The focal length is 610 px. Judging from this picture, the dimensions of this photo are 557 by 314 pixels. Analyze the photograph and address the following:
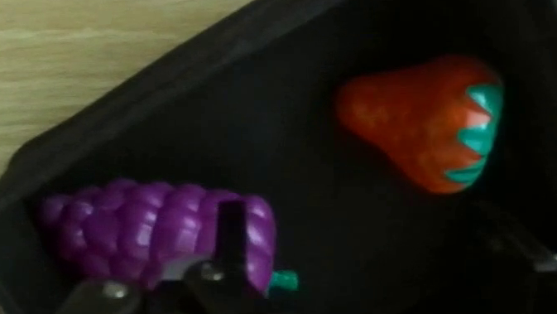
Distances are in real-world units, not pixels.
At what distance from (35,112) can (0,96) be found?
0.039 ft

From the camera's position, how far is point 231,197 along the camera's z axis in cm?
19.0

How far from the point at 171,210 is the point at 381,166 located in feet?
0.274

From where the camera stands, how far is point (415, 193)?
0.756 ft

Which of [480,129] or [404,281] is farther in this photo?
[404,281]

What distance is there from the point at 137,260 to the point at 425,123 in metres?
0.096

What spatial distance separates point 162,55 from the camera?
0.683ft

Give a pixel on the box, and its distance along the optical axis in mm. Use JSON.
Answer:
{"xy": [262, 28], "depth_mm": 155}

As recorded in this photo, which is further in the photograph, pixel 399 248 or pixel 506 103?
pixel 399 248

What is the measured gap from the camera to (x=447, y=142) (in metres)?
0.184

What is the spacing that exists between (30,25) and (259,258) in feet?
0.349

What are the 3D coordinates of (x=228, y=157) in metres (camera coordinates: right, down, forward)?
(-0.018, 0.000, 0.211)

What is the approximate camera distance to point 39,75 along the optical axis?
0.201 m

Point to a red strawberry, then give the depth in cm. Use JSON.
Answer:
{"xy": [411, 118], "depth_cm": 18.9}

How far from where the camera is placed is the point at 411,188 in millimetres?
230

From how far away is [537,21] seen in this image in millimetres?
168

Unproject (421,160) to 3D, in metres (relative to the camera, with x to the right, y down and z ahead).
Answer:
(0.044, 0.001, 0.190)

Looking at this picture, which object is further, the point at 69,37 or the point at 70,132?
the point at 69,37

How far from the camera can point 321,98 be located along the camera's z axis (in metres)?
0.212
